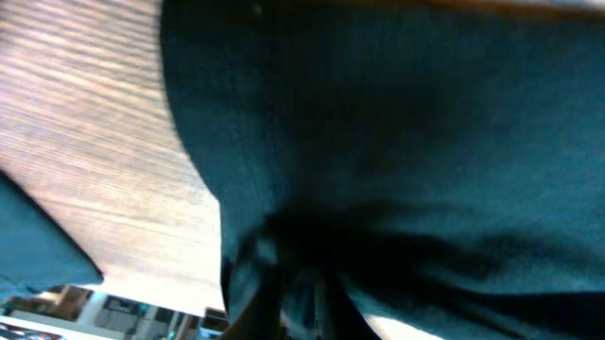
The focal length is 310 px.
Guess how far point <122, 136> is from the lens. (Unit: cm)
11.2 cm
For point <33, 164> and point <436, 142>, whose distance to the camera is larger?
Point <33, 164>
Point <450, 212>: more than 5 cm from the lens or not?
Yes
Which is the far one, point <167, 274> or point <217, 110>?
Point <167, 274>
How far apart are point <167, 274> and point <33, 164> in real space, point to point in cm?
14.3 cm
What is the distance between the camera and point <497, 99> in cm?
6.9 cm
